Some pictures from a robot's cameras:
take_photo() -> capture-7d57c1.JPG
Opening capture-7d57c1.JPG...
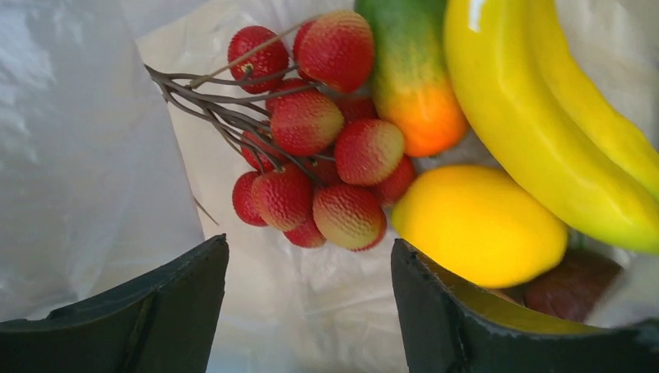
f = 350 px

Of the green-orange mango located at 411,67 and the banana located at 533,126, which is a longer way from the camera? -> the green-orange mango
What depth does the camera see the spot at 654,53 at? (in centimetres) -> 19.1 centimetres
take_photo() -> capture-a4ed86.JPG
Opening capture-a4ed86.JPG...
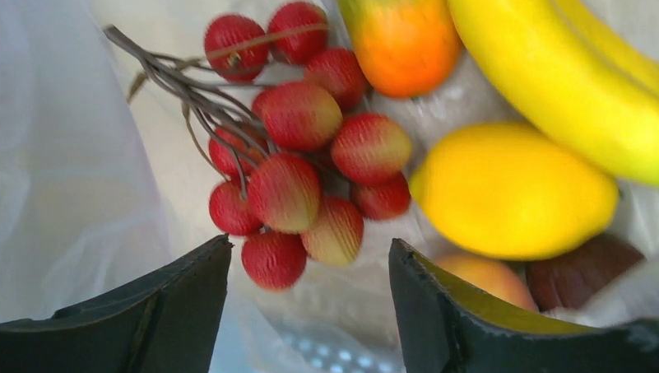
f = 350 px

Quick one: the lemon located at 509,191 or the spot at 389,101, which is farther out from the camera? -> the spot at 389,101
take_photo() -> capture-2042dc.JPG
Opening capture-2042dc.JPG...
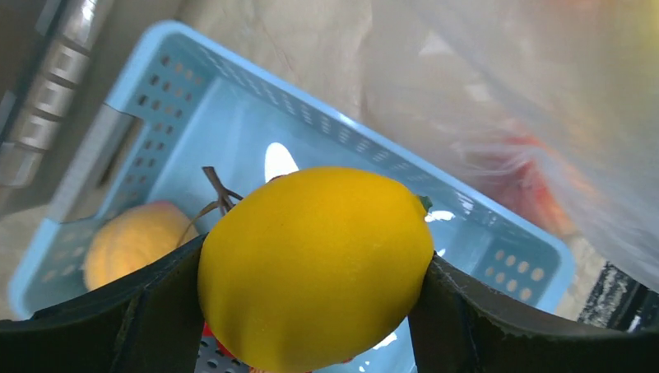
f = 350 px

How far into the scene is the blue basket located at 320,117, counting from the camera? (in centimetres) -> 22.9 centimetres
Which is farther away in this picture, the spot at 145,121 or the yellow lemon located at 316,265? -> the spot at 145,121
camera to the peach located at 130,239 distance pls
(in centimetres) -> 23.0 centimetres
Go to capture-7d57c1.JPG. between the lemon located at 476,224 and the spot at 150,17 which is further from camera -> the spot at 150,17
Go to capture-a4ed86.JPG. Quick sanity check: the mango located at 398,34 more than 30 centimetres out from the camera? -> no
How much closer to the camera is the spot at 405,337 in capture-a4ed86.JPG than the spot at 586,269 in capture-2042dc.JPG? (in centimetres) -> 17.7 centimetres
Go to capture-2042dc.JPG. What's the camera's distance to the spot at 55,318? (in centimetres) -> 6.5 centimetres
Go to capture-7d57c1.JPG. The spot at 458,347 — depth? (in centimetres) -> 7.4 centimetres
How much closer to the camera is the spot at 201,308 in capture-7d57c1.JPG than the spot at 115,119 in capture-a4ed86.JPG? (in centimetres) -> 19.4 centimetres
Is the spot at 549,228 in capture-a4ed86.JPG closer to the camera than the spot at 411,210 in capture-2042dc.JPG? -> no
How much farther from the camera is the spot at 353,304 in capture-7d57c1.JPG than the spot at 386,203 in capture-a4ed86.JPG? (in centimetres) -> 7.1 centimetres
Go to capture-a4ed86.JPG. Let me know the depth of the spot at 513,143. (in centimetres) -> 16.0 centimetres
